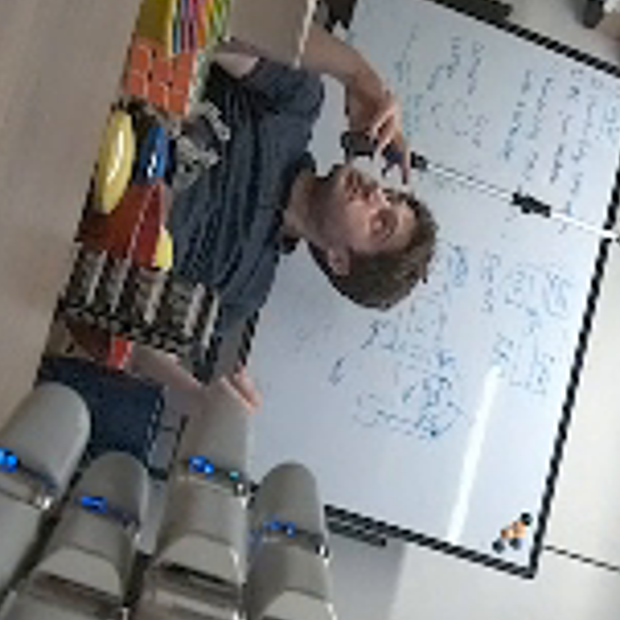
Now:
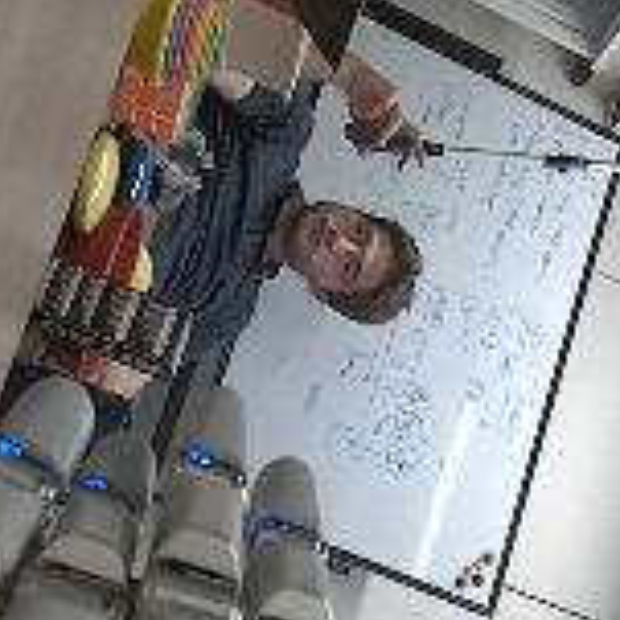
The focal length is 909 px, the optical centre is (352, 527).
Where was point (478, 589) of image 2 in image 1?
[517, 551]
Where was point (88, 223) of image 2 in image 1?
[107, 204]
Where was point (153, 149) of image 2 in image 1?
[167, 125]
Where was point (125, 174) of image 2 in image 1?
[140, 151]
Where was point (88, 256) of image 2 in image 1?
[109, 238]
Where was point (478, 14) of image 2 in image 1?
out of view
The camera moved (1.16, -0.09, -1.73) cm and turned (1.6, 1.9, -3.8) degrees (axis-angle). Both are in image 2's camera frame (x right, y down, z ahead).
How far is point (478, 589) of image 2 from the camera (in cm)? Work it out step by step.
Match in image 1: (517, 551)
Lens distortion: small
Without the rotation = (517, 551) rotated by (-1.6, -1.9, 3.8) degrees = (483, 586)
Parallax in x = 483 - 478 = 5 px, too small to triangulate
Estimated depth: about 213.9 cm
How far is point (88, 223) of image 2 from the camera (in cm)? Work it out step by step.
Match in image 1: (107, 204)
Lens distortion: small, but non-square pixels can throw off triangulation
Estimated depth: about 67.7 cm
